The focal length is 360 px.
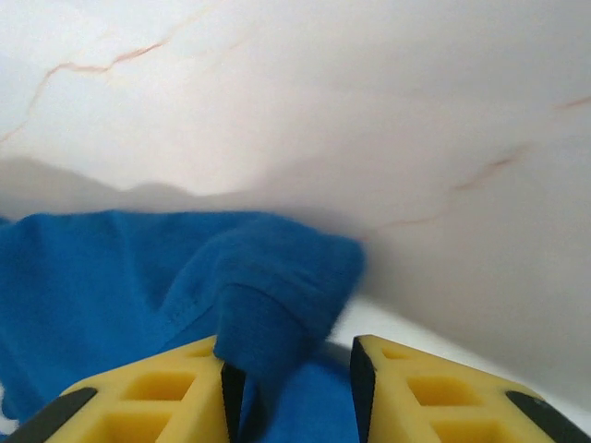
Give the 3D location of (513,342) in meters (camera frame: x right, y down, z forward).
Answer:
(0.057, 0.031, 0.093)

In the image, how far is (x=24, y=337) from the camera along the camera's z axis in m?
0.174

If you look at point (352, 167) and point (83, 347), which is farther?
point (83, 347)

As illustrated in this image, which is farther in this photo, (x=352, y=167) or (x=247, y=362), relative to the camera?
(x=352, y=167)

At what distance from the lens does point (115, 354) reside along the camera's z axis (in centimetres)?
15.7

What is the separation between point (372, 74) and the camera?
101 millimetres

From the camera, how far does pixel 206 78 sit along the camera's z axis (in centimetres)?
12.6

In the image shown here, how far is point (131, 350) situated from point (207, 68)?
116mm

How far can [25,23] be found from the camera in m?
0.167

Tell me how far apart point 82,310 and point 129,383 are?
0.396 ft

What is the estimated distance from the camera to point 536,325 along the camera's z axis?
0.296 feet

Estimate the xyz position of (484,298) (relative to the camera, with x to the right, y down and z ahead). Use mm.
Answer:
(50, 20, 95)

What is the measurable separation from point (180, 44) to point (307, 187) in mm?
71

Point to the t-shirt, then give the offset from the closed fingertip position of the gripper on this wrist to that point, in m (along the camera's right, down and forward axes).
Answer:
[112,278], offset (-0.080, -0.009, 0.063)

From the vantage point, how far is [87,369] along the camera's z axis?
0.164 metres

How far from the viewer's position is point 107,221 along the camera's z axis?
0.503ft

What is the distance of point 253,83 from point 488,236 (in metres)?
0.084

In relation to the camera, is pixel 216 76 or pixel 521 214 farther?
pixel 216 76
